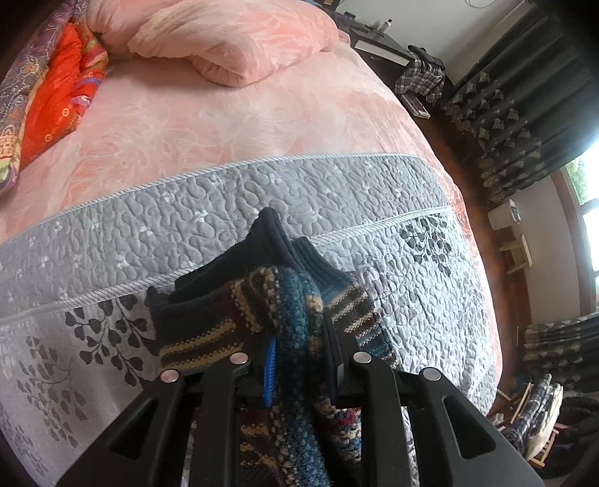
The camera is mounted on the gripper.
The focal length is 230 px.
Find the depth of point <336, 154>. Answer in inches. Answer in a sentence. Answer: In this image, the depth of point <336, 154> is roughly 16.2 in.
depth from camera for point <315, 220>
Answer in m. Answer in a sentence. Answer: From the viewpoint of this photo, point <315, 220> is 0.354 m away.
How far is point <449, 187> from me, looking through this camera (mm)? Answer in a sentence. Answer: The camera sees point <449, 187> at a depth of 564 mm.
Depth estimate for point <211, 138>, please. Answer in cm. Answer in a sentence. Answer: Point <211, 138> appears at a camera distance of 34.1 cm.
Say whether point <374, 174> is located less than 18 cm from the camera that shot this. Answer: No
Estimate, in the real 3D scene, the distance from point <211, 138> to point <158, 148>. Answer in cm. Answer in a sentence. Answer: The distance of point <211, 138> from point <158, 148> is about 9.7 cm.
